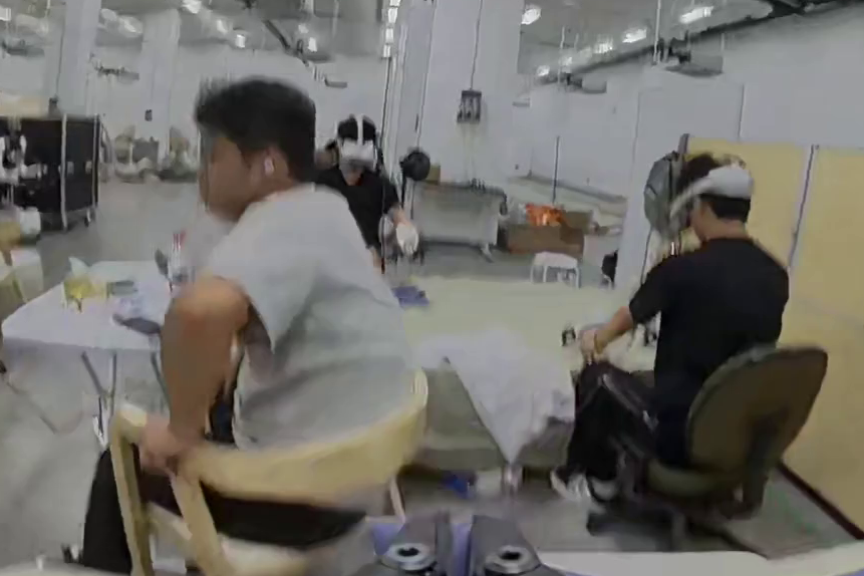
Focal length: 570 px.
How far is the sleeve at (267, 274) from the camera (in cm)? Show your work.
Physical span ≈ 14.5 cm
Endpoints: (225, 237), (304, 307)
Span in pixels = √((304 − 225)² + (307 − 237)²) = 106 px
Depth = focal length × physical span ÷ span in pixels = 570 × 14.5 ÷ 106 = 78.0 cm
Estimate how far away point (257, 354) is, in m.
0.829
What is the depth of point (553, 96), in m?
6.986
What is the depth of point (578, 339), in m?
2.065
